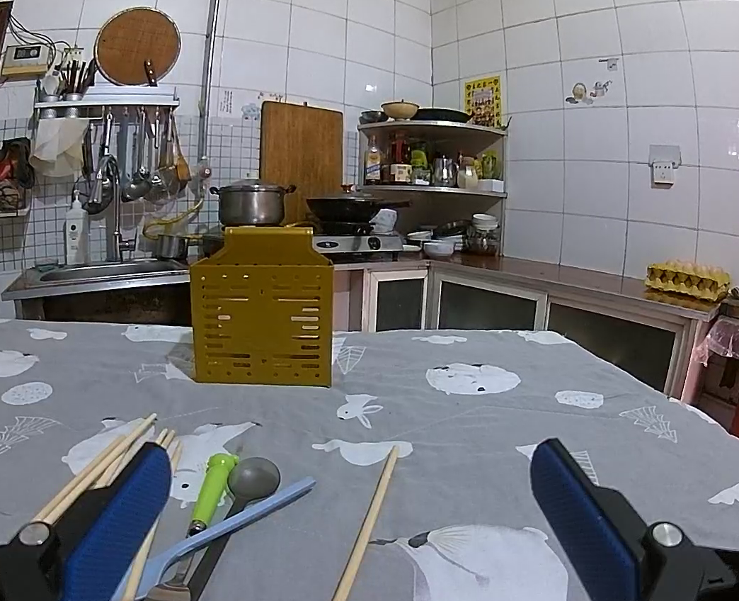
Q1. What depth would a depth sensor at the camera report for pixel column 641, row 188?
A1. 59.8 in

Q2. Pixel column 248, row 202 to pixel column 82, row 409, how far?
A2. 47.8 in

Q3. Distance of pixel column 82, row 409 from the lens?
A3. 13.6 in

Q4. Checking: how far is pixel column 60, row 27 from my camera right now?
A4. 45.6 in

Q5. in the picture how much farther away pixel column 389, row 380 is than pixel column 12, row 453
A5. 9.2 in

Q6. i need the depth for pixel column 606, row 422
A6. 14.9 in

